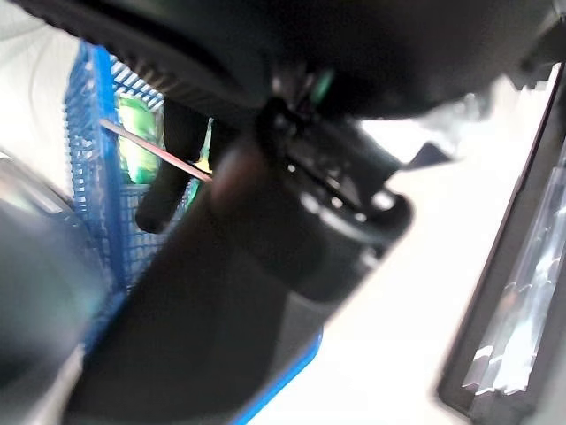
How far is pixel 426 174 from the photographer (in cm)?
82.6

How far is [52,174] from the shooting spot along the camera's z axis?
17.71 inches

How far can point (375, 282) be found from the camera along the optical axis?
739 mm

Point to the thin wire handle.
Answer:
(150, 147)

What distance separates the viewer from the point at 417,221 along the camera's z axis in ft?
2.660
